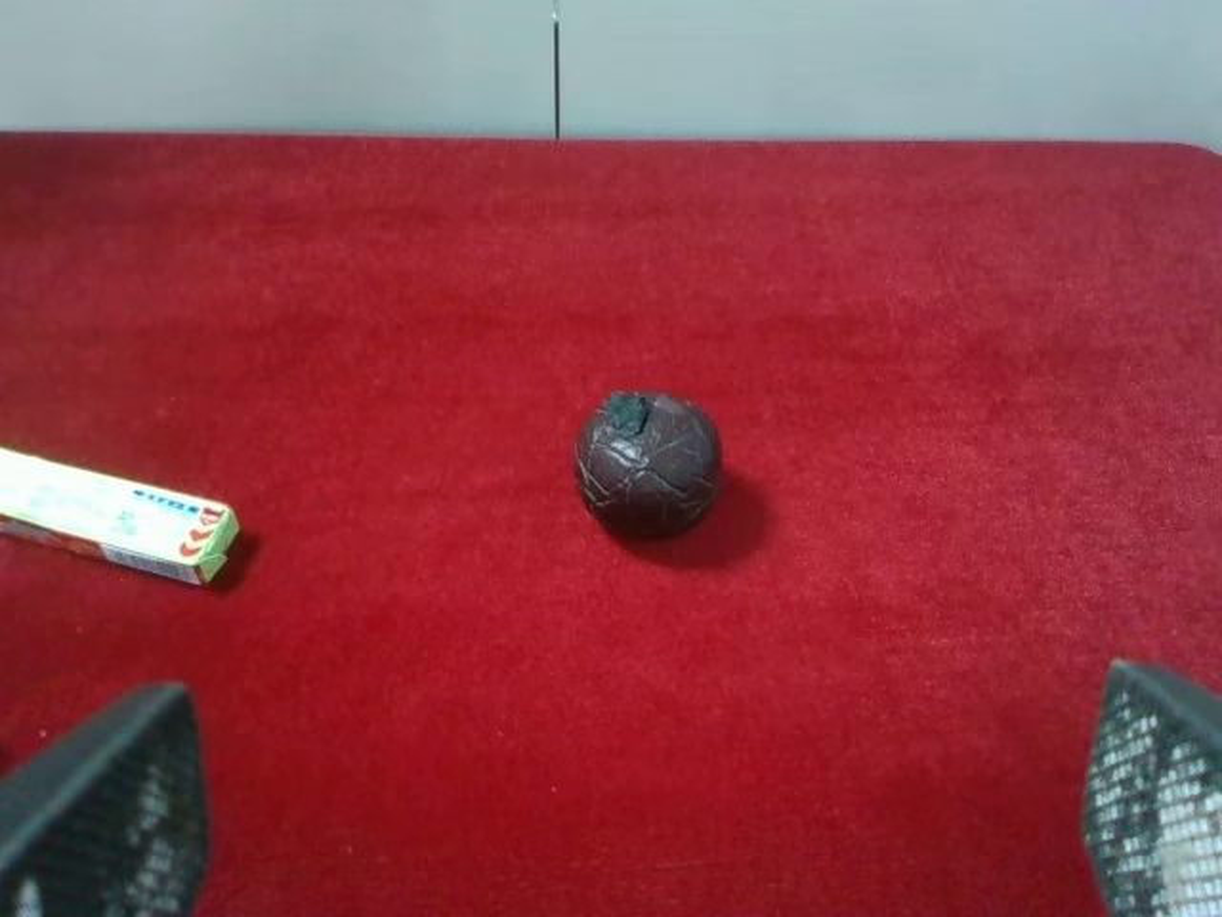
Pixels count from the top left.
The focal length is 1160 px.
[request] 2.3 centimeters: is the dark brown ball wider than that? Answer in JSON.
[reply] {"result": true}
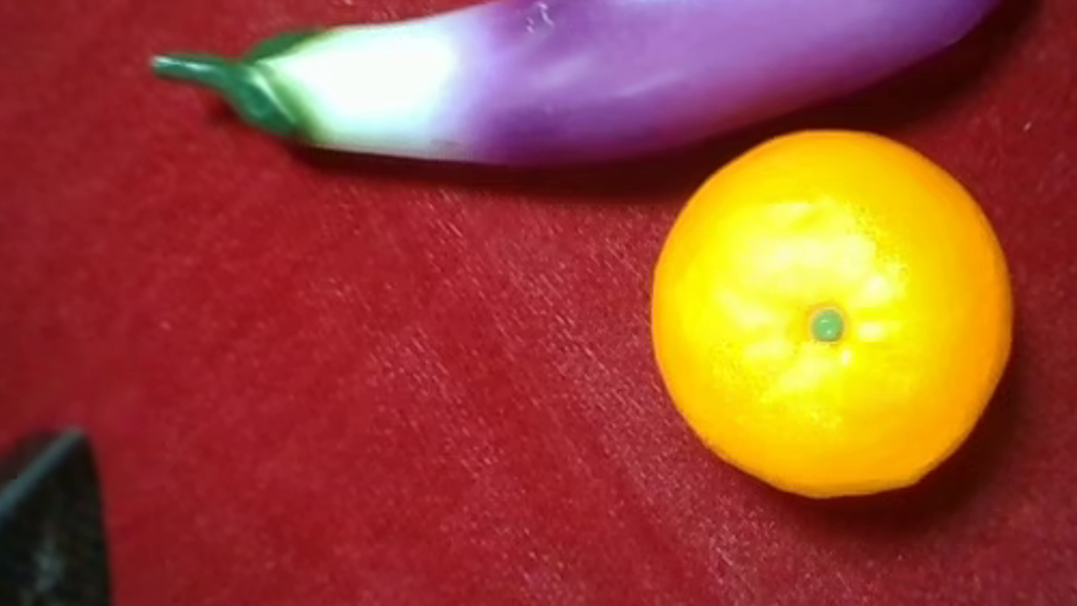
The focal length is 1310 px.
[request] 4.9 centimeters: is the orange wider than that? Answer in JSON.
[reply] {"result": true}
